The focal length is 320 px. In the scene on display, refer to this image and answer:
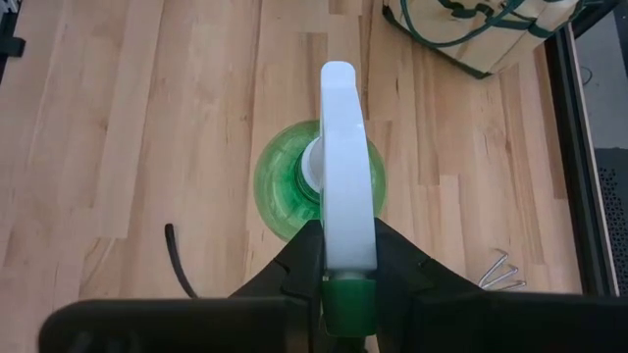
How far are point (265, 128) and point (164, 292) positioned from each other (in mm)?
224

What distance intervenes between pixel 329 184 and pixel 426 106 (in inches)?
14.10

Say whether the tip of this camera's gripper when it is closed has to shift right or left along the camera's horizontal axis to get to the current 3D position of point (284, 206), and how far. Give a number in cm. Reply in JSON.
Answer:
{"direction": "left", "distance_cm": 2.6}

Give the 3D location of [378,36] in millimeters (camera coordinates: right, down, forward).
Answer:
(91, -192, 428)

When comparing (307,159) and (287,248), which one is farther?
(307,159)

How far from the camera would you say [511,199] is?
381 millimetres

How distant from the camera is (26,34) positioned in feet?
1.404

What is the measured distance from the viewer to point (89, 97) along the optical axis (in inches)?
16.05

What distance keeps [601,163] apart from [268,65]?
0.605m

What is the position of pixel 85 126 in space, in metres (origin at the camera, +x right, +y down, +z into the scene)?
(-0.285, -0.065, 0.399)

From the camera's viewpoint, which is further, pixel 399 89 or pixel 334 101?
pixel 399 89

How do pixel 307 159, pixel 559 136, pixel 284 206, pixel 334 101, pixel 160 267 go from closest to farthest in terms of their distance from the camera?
1. pixel 334 101
2. pixel 307 159
3. pixel 284 206
4. pixel 160 267
5. pixel 559 136

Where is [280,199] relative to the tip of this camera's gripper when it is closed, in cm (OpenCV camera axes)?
(-2.8, -0.6, 7.4)

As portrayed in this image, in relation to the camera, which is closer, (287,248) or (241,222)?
(287,248)

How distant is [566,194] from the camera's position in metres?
0.382

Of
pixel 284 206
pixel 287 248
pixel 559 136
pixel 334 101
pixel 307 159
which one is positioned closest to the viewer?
pixel 287 248

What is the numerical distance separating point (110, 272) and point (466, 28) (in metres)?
0.482

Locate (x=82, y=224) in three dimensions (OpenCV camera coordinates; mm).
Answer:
(-270, 54, 373)

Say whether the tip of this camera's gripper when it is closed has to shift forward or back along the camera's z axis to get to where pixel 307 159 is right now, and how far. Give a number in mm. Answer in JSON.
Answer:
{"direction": "forward", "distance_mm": 35}

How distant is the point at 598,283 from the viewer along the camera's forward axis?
0.346 metres

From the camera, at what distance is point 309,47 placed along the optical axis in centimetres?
42.4

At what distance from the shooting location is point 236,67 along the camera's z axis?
417 millimetres

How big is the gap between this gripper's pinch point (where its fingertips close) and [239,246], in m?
0.281

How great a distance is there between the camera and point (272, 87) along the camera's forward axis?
41.1 cm

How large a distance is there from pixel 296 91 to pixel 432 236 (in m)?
0.244

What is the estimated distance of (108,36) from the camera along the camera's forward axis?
42.7cm
